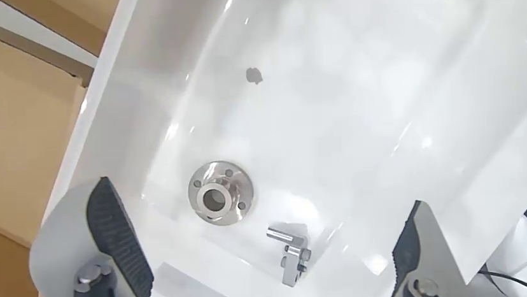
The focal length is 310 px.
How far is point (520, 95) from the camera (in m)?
0.208
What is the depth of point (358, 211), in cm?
25.1
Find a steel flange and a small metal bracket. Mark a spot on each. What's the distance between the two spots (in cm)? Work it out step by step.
Steel flange: at (222, 185), depth: about 25.1 cm
Small metal bracket: at (293, 252), depth: about 25.1 cm
Offset across the image: about 8.0 cm
Depth offset = 25.1 - 25.1 = 0.0 cm
Total distance = sqrt(offset across the image^2 + depth offset^2) = sqrt(8.0^2 + 0.0^2) = 8.0 cm
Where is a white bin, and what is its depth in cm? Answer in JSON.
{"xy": [417, 10], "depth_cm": 20.5}
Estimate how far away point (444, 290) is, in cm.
8.6
